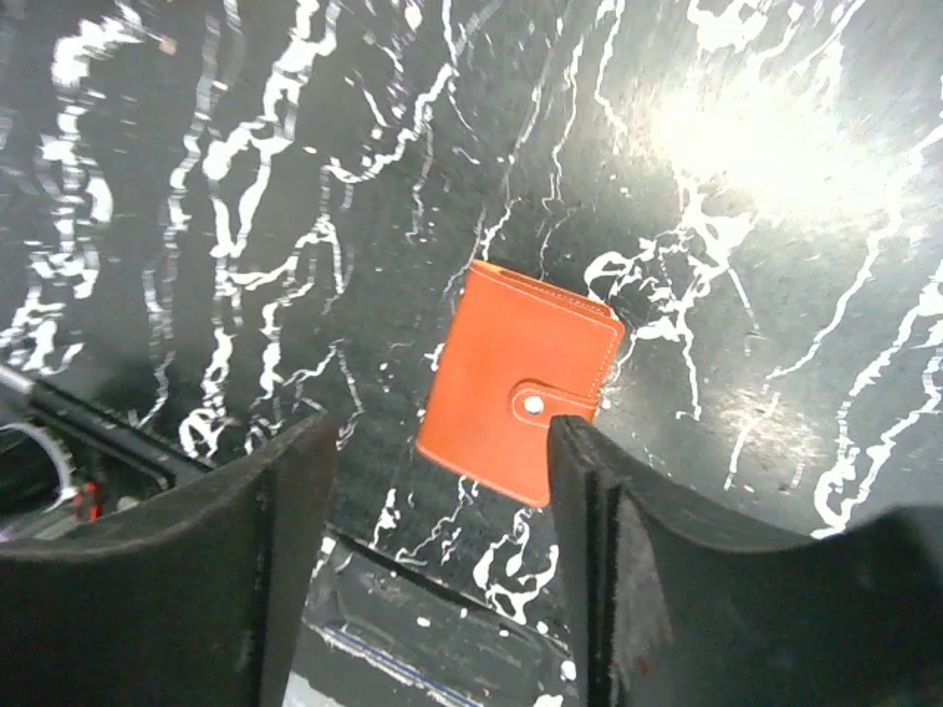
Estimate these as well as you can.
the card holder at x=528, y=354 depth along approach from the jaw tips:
9.3 centimetres
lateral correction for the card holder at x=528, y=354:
right
